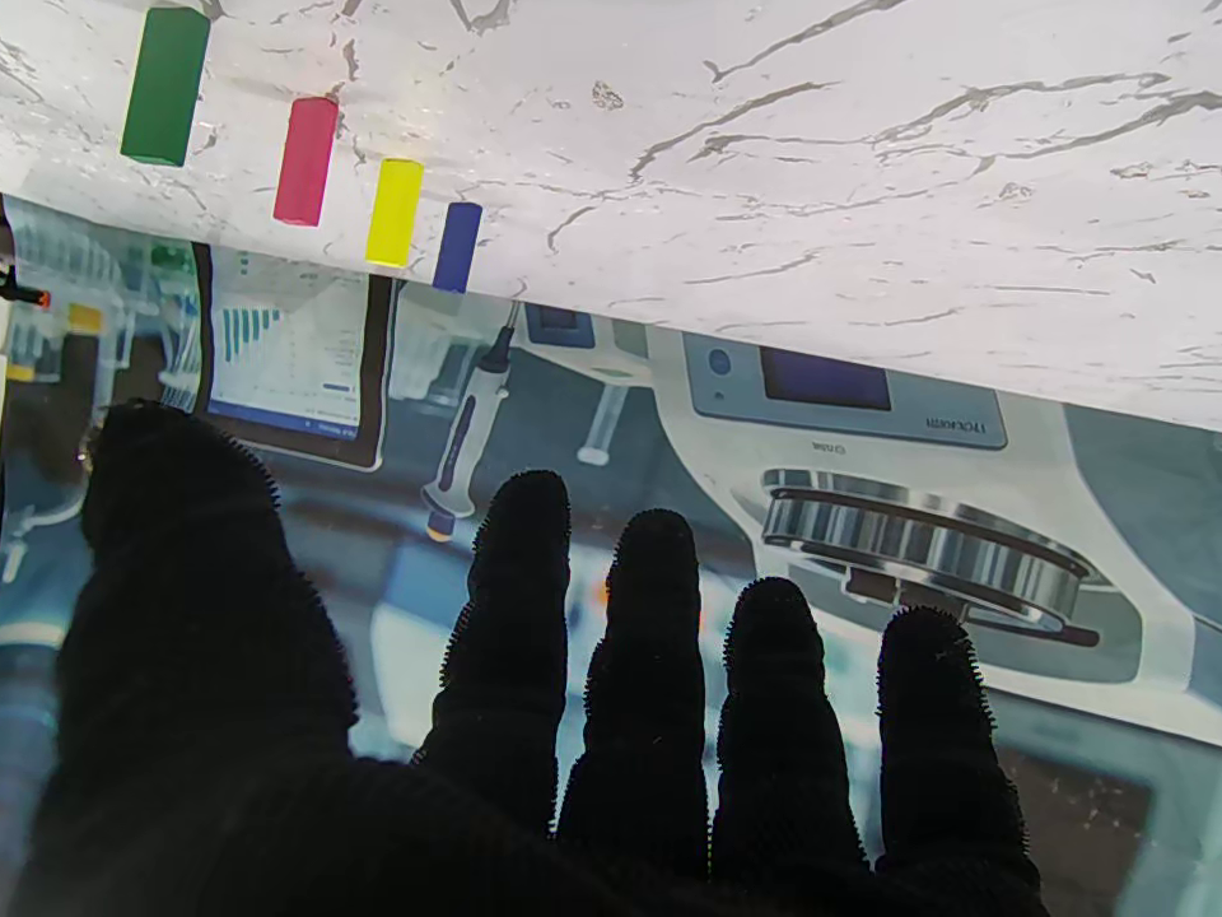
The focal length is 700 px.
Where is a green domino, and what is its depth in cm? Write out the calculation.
Location: (161, 87)
Opposite edges: (133, 78), (197, 91)
Apparent span = √((197 − 133)² + (91 − 78)²) = 65 px
Real span ≈ 1.9 cm
Depth = focal length × real span / apparent span = 700 × 1.9 / 65 = 20.5 cm
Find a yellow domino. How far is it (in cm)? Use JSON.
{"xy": [399, 170], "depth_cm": 29.2}
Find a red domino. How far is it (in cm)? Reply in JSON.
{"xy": [313, 116], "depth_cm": 24.6}
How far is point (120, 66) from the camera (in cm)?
25.6
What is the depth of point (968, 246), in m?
0.23
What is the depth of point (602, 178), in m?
0.26
